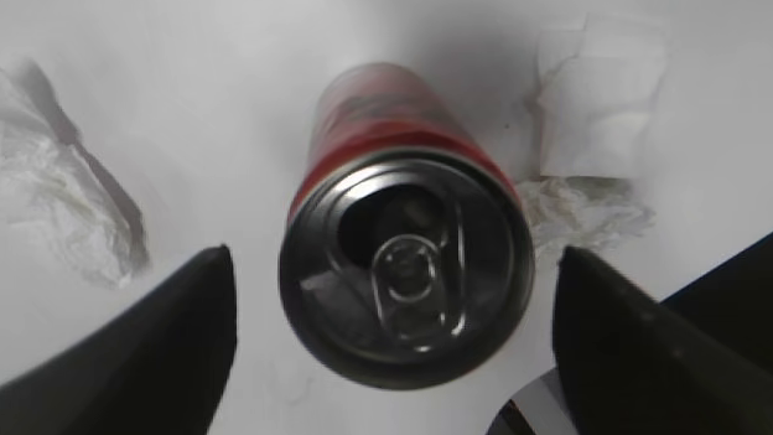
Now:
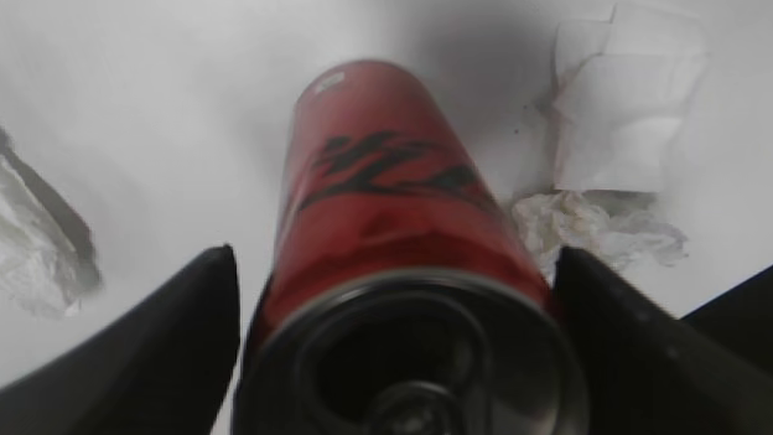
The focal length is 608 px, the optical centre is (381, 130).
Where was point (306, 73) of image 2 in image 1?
[326, 76]
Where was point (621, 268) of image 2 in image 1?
[599, 246]
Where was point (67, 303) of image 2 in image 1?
[122, 272]
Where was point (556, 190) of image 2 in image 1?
[543, 176]
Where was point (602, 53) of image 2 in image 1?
[577, 56]
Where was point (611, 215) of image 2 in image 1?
[591, 198]
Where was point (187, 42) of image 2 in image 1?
[228, 50]
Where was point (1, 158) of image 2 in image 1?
[72, 147]
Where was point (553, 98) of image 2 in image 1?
[537, 95]
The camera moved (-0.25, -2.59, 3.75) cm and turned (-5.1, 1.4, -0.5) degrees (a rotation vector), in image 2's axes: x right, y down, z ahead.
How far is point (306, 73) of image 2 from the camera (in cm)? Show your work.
Match in image 1: (326, 76)
Lens distortion: small
With the camera's turn undone = (326, 76) rotated by (5.1, -1.4, 0.5) degrees = (311, 20)
Parallax in y = 20 - 73 = -53 px
Pixels from centre = 20 - 130 = -110 px
Depth = (focal length · move down - pixels from centre · move ahead) / parallax = (608 · (-2.59) - (-110) · 3.75) / (-53) = (-1574.72 - (-412.5)) / (-53) = -1162.22 / (-53) = 21.9 cm
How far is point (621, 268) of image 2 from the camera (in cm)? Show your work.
Match in image 1: (599, 246)
Lens distortion: small
With the camera's turn undone = (599, 246) rotated by (5.1, -1.4, 0.5) degrees = (579, 192)
Parallax in y = 192 - 268 = -76 px
Pixels from centre = 192 - 130 = 62 px
Depth = (focal length · move down - pixels from centre · move ahead) / parallax = (608 · (-2.59) - 62 · 3.75) / (-76) = (-1574.72 - 232.5) / (-76) = -1807.22 / (-76) = 23.8 cm
